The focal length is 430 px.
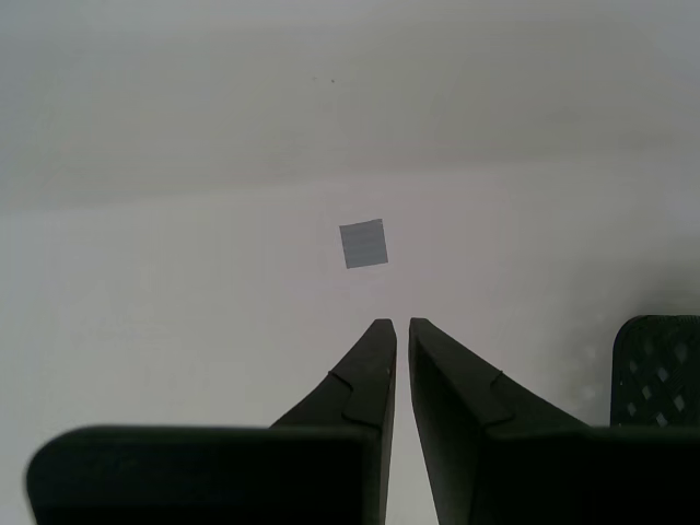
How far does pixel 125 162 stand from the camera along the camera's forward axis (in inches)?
8.65

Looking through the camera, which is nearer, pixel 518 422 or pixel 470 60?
pixel 518 422

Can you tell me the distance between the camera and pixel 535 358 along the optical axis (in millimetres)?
256

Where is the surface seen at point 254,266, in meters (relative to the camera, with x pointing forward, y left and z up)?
(0.229, 0.055, 0.000)

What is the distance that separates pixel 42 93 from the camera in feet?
0.701

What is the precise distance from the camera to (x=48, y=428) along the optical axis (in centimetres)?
21.2

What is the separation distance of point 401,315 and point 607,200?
152 millimetres

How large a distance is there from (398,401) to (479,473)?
0.188 m

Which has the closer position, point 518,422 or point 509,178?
point 518,422

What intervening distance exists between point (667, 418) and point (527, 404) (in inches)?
8.82

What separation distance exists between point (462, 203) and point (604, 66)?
0.439ft

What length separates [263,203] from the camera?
231 millimetres

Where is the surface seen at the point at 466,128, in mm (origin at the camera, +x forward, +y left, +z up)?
(254, -64, 82)

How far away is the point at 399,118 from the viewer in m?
0.247

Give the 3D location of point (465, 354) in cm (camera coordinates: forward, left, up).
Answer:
(8.1, -2.0, -1.7)

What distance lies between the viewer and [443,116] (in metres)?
0.252

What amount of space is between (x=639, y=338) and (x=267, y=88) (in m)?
0.259

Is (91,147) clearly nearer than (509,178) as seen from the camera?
Yes

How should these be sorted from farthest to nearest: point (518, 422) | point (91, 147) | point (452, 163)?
1. point (452, 163)
2. point (91, 147)
3. point (518, 422)

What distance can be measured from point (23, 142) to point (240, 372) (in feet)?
0.515

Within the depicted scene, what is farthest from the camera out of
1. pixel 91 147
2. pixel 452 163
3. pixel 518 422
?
pixel 452 163

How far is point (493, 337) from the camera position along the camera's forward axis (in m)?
0.251

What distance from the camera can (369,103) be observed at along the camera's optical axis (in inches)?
9.63
